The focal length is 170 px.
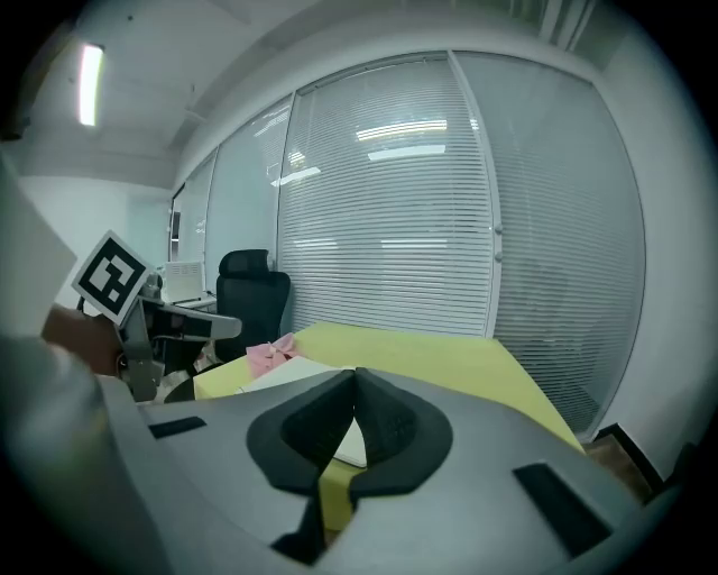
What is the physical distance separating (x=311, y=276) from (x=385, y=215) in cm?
46.4

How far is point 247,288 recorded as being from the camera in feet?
2.73

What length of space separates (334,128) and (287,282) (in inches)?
35.14

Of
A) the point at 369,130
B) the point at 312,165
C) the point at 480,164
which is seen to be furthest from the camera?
the point at 312,165

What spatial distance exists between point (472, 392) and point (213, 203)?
2071 mm

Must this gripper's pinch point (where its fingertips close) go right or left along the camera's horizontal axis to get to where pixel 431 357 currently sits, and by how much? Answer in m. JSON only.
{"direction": "right", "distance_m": 0.222}

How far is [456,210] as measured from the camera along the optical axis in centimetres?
58.6

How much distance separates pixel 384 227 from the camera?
2.276ft

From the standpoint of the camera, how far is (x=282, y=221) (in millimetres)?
892

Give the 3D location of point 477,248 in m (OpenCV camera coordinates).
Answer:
(0.452, -0.134, 0.570)

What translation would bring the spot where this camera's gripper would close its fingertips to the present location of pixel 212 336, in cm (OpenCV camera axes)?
(-16.2, 0.8, 4.7)

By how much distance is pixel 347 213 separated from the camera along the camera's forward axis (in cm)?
74.8

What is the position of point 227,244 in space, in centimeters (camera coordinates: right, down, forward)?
(-103.2, -30.6, 110.4)

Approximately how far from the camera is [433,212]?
61.7cm

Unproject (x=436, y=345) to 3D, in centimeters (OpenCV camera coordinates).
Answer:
(27.0, 21.6, 54.4)

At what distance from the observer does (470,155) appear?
0.53 m

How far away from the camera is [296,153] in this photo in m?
0.83

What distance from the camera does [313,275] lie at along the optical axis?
2.741 feet

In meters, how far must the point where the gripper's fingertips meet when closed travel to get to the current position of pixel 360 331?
0.60

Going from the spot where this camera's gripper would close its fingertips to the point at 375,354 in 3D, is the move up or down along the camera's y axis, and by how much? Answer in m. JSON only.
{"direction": "down", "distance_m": 0.166}

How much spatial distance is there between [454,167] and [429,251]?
1.230 feet

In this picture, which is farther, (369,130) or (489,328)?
(369,130)

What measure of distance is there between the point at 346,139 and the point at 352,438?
1.11 m

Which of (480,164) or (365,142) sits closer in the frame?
(480,164)

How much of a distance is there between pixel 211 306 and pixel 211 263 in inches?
19.78

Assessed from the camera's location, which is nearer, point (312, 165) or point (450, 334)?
point (450, 334)

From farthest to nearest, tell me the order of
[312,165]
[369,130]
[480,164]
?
[312,165] → [369,130] → [480,164]
